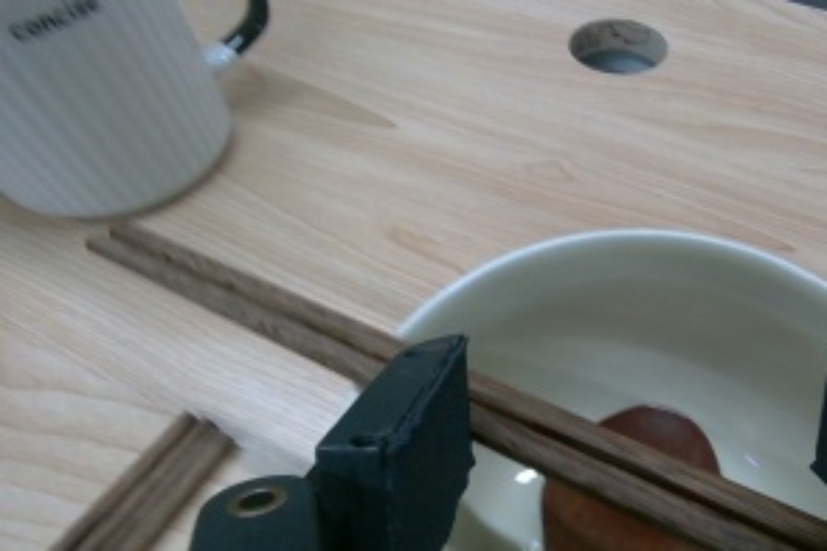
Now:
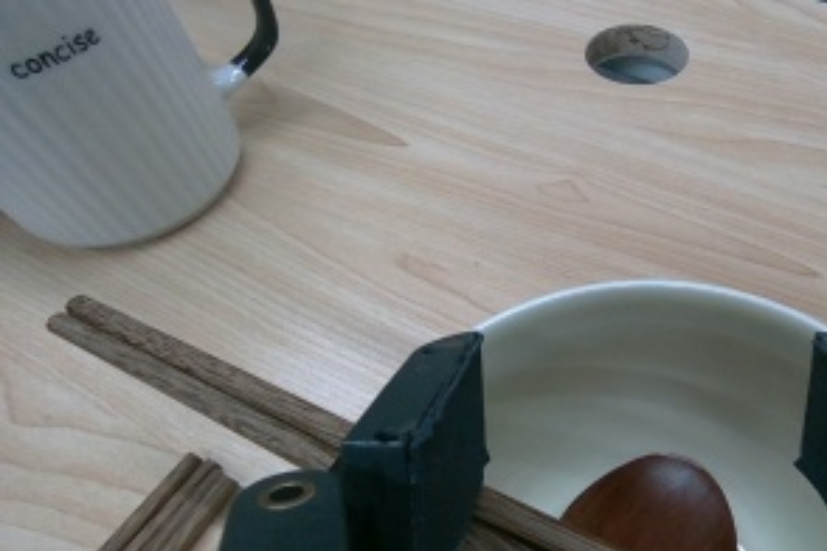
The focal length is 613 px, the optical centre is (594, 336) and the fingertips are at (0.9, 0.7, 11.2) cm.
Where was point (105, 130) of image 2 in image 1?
[102, 99]
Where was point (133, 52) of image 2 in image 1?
[133, 23]
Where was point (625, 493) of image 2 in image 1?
[616, 439]
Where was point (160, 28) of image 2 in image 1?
[158, 1]
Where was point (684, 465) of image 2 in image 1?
[673, 417]
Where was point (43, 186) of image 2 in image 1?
[36, 154]
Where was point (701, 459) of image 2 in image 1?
[690, 410]
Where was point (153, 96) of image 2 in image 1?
[150, 68]
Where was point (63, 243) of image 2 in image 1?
[51, 213]
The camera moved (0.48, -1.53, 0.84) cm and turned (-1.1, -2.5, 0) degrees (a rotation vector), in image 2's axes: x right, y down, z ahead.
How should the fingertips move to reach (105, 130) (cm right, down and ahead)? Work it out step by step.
Same point in image 1: (102, 99)
Lens distortion: small
Corrected for the turn = (102, 99) rotated by (1.1, 2.5, 0) degrees = (141, 93)
Parallax in y = 93 - 130 = -37 px
Pixels from centre = 93 - 336 = -243 px
Depth = (focal length × move down - pixels from centre × move ahead) / parallax = (613 × (-1.53) - (-243) × 0.84) / (-37) = (-937.89 - (-204.12)) / (-37) = -733.77 / (-37) = 19.8 cm
Right of the camera ≈ -16.0 cm
Down from the camera ≈ -6.7 cm
Offset = (right, down, depth) - fingertips = (-16.0, -6.7, 19.8) - (0.9, 0.7, 11.2) = (-16.9, -7.4, 8.6) cm
Between the fingers? no
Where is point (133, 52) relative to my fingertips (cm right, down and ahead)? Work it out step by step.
Same point in image 1: (133, 23)
Lens distortion: small
Corrected for the turn = (133, 23) rotated by (1.1, 2.5, 0) degrees = (169, 18)
Parallax in x = 169 - 133 = 36 px
Pixels from centre = 169 - 594 = -425 px
Depth = (focal length × move right - pixels from centre × move ahead) / parallax = (613 × 0.48 - (-425) × 0.84) / 36 = (294.24 - (-357)) / 36 = 651.24 / 36 = 18.1 cm
Right of the camera ≈ -13.8 cm
Down from the camera ≈ -8.5 cm
Offset = (right, down, depth) - fingertips = (-13.8, -8.5, 18.1) - (0.9, 0.7, 11.2) = (-14.7, -9.2, 6.9) cm
Between the fingers? no
